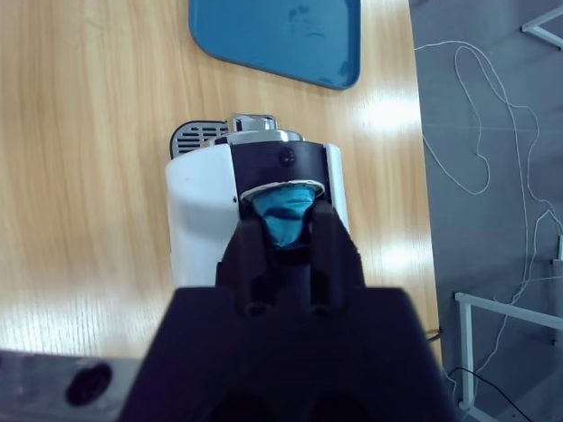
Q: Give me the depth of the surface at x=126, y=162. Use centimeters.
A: 29.3 centimeters
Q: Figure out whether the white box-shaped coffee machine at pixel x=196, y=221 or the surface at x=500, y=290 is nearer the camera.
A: The white box-shaped coffee machine at pixel x=196, y=221
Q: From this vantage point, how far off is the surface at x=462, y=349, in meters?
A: 1.547 meters
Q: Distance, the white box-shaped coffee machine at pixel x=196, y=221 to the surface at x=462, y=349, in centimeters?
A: 200.1 centimeters
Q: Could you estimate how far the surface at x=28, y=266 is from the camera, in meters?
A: 0.255 meters
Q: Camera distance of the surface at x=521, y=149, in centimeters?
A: 192.2 centimeters
